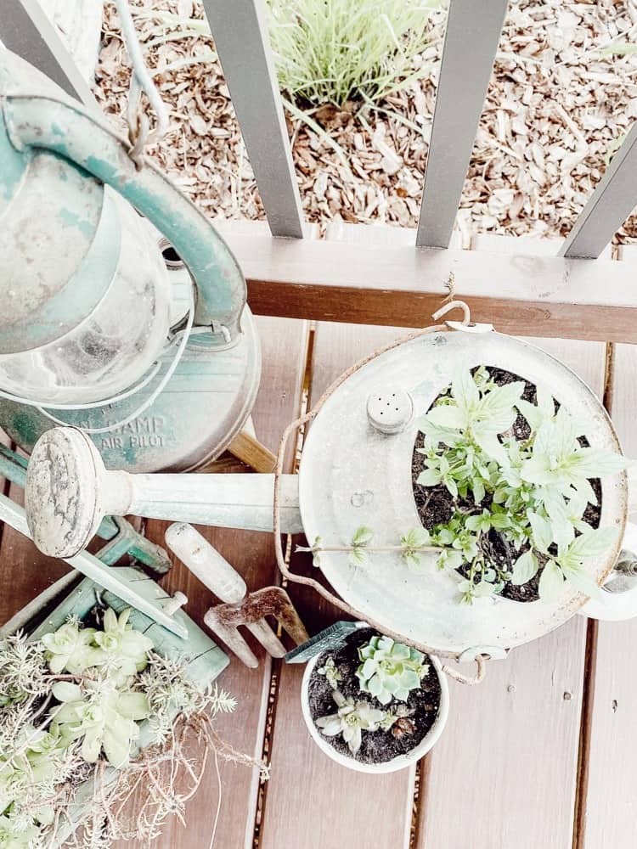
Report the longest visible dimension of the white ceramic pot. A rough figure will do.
100 mm

